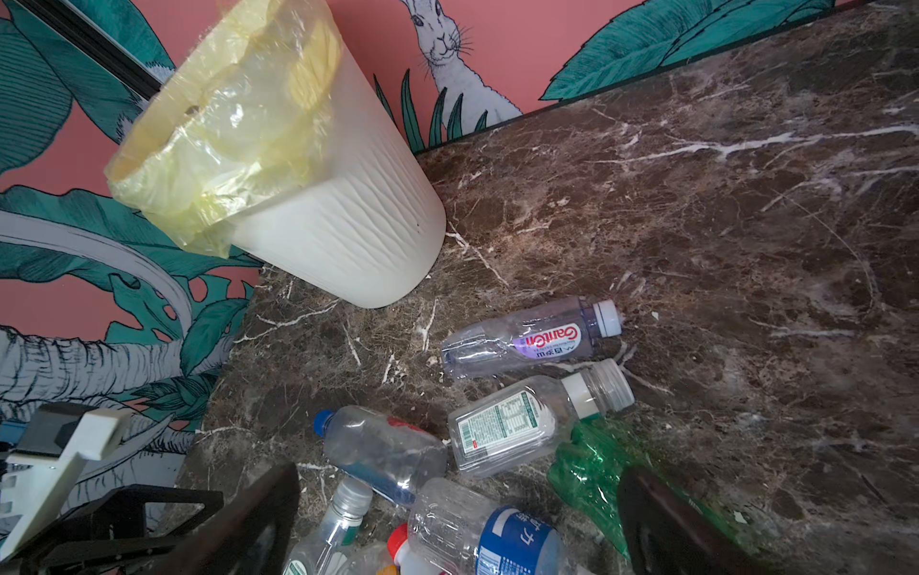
Operator: Where should a highlight box go to cover the cap at <608, 316>, left or right?
Robot: Right.
Operator: Which half of the photo would you search to find the cap at <608, 316>, right or left?
Robot: Right.
